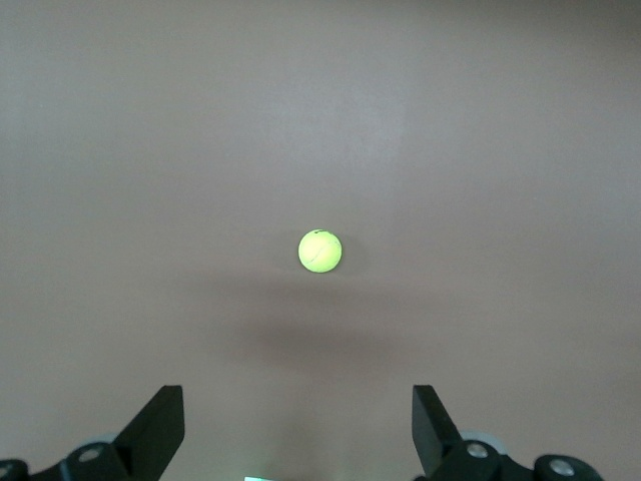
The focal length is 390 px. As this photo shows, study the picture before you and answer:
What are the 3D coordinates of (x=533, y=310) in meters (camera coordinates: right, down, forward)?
(0.343, 0.107, 0.630)

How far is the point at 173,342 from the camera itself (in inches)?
25.95

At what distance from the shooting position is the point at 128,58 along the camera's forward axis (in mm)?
594

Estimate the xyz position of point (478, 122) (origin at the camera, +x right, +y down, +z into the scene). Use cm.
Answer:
(23.6, -18.7, 59.0)

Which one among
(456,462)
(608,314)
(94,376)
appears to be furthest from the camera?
(94,376)

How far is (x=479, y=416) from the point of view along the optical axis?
0.659 metres

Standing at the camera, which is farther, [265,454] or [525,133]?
[265,454]

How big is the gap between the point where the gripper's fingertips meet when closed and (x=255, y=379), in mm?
538

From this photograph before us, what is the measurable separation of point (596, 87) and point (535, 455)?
0.608 m

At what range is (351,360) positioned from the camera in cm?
65.3

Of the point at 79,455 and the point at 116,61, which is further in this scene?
the point at 116,61

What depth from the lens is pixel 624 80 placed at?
574mm

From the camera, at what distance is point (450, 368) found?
649 millimetres

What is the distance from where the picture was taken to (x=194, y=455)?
689 millimetres

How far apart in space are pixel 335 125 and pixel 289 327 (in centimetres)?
33.3

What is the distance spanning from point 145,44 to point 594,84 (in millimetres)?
682

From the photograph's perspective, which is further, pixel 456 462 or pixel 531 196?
pixel 531 196

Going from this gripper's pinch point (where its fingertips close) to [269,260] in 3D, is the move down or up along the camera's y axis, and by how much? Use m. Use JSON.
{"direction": "up", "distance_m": 0.038}

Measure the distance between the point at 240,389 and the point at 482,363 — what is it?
1.351ft

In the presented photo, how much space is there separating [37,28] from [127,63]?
0.477 ft

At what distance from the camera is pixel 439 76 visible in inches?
22.93

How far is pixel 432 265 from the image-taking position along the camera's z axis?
24.61 inches

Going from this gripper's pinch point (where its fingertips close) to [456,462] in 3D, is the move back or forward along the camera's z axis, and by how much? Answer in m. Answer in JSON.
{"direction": "back", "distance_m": 0.063}

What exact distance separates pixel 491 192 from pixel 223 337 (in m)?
0.495

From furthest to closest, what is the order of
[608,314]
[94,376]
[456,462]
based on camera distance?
[94,376], [608,314], [456,462]

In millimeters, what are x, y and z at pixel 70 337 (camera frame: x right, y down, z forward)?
(-437, 159, 664)

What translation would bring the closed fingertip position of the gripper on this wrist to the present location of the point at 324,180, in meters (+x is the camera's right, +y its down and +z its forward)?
(0.011, -0.163, 0.447)
